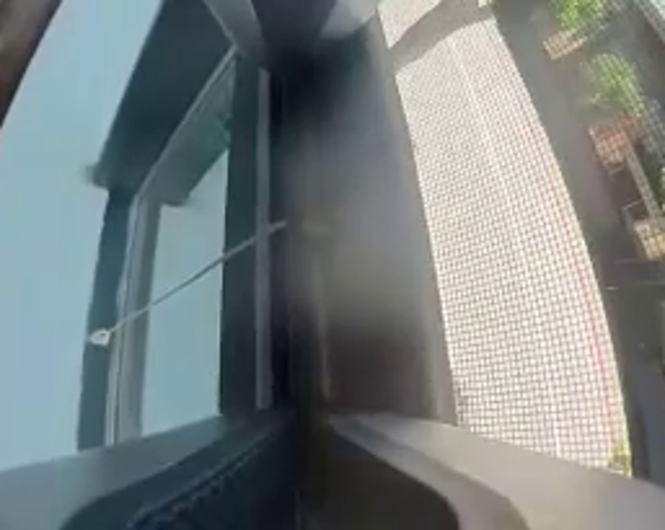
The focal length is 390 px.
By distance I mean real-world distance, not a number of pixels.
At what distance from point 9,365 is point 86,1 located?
1064 mm

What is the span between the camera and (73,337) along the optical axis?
75.8cm

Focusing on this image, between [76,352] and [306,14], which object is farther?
[76,352]

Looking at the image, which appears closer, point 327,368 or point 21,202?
point 327,368

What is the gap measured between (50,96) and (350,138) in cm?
106.0

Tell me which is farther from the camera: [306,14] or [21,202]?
[21,202]

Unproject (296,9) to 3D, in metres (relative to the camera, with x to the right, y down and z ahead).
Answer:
(-0.011, -0.087, 0.115)

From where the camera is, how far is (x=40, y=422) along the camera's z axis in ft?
2.207

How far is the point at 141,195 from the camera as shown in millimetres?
873

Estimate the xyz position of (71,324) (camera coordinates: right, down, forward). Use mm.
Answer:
(-571, 144, 759)

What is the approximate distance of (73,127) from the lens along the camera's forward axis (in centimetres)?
82.8

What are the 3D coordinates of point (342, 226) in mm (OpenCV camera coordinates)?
(3, -12, 123)

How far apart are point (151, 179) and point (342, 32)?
0.811 meters

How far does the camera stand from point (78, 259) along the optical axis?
794 mm

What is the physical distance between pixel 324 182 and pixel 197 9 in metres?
0.479

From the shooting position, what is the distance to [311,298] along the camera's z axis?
120 millimetres

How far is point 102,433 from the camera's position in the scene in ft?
2.457

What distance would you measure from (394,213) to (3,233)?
3.070 ft

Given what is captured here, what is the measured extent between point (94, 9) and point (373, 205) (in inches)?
52.15

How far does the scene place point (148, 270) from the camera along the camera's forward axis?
2.720 ft

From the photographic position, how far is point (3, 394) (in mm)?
638
